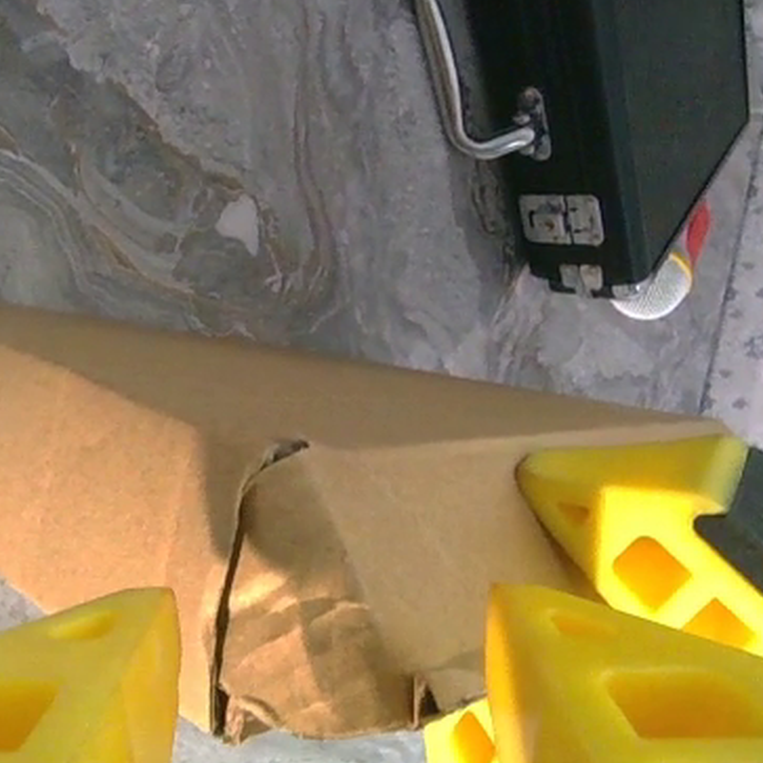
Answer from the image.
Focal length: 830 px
Input: Distance of the black case located at (597, 19) from the lens in cm?
Output: approx. 34.3 cm
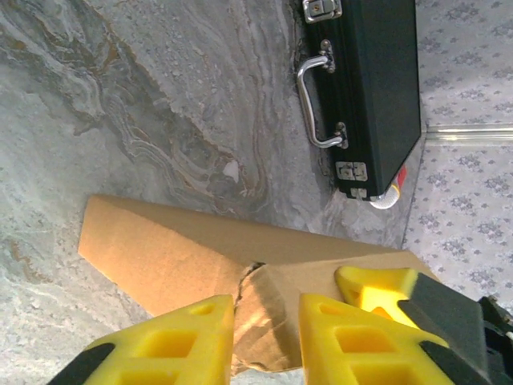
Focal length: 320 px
Input: Distance of the handle located at (319, 60) from the lens in cm?
Output: approx. 33.8 cm
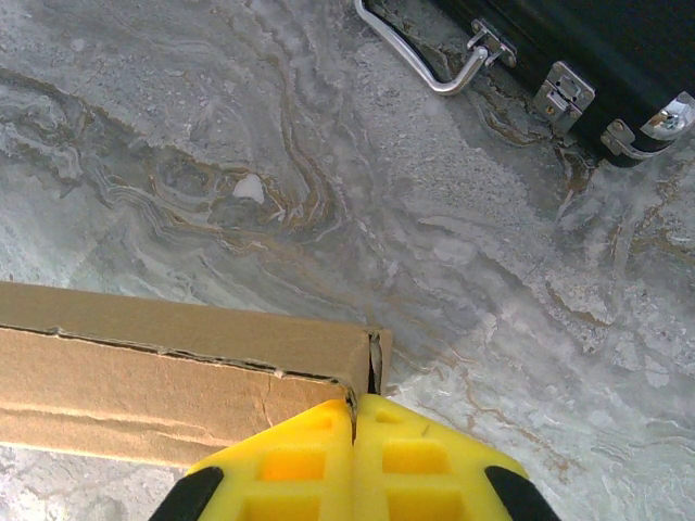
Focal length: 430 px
Input: Distance of the box located at (163, 382) from the lens in cm?
Output: approx. 9.9 cm
